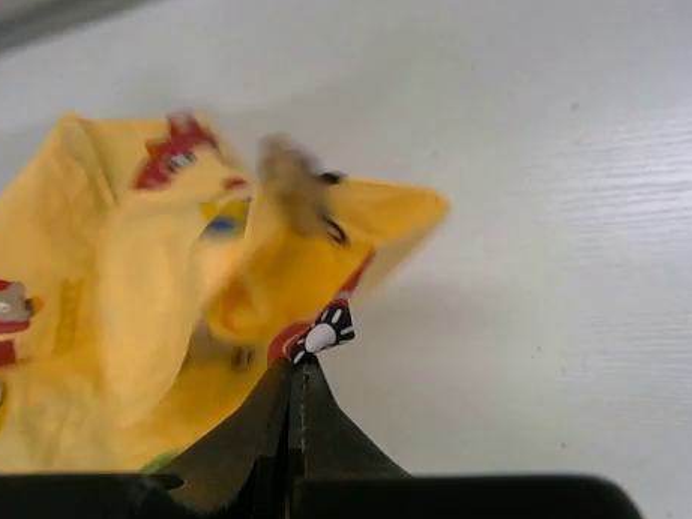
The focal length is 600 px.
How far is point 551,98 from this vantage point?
1.256 feet

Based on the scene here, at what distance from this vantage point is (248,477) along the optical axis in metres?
0.073

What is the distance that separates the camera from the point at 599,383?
35.6cm

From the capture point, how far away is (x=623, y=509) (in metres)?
0.033

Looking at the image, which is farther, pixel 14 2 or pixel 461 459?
pixel 14 2

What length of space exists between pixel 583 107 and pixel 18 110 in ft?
1.820

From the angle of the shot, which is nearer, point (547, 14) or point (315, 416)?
point (315, 416)

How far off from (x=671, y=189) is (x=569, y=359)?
11.4 cm

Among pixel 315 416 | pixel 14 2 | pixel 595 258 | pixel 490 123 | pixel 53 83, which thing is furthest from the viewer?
pixel 53 83

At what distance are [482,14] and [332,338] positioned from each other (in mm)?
330

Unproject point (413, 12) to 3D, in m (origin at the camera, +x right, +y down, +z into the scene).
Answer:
(0.047, -0.174, 0.430)

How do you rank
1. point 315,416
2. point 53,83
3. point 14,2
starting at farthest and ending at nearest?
1. point 53,83
2. point 14,2
3. point 315,416

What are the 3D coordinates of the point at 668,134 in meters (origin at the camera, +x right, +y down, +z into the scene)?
(0.186, -0.072, 0.353)

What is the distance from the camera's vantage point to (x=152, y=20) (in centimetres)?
54.1

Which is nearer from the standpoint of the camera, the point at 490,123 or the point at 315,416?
the point at 315,416

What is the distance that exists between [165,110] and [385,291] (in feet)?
0.867

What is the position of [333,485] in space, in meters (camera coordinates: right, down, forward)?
(-0.001, 0.013, 0.033)

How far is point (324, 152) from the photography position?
45.0cm

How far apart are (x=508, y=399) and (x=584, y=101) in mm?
191

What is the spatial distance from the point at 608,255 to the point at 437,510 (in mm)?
362

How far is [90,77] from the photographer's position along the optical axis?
57.2 centimetres

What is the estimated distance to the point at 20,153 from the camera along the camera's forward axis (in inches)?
24.11

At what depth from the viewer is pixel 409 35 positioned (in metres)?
0.430
